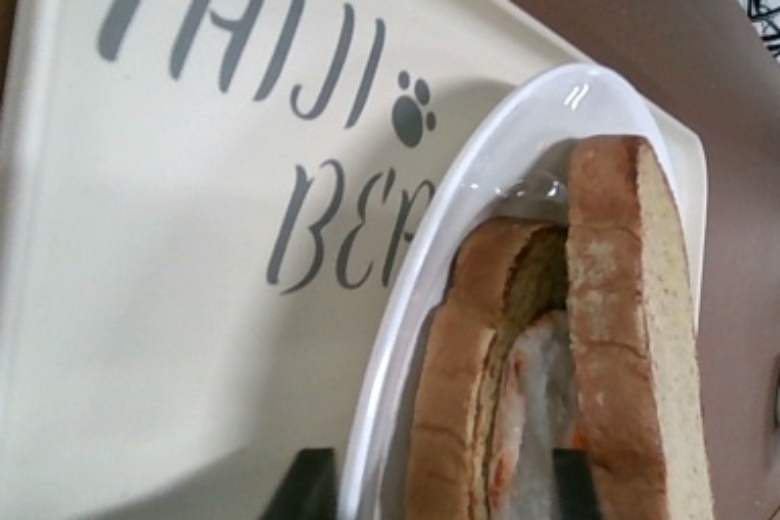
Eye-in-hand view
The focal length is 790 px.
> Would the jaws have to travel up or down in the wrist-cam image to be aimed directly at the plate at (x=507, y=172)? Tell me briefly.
In the picture, up.
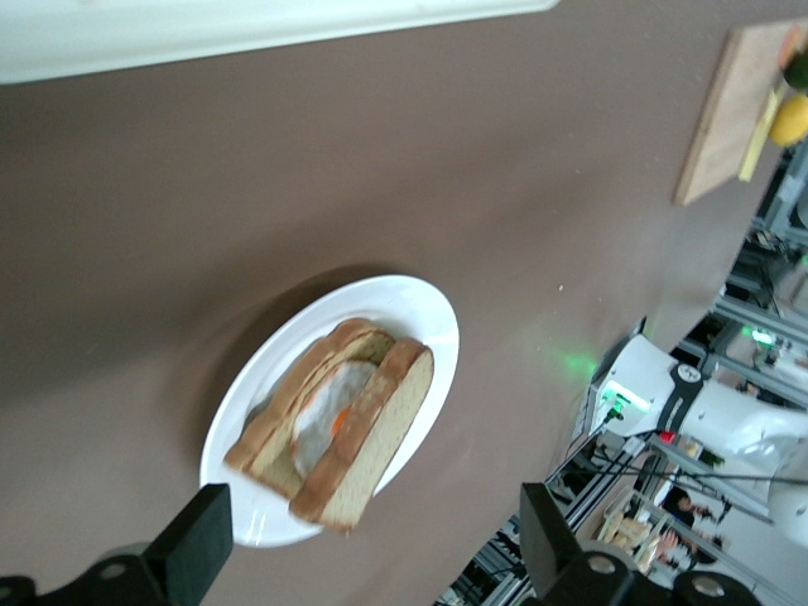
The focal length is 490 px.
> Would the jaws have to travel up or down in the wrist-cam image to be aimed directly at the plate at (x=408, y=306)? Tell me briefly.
In the picture, up.
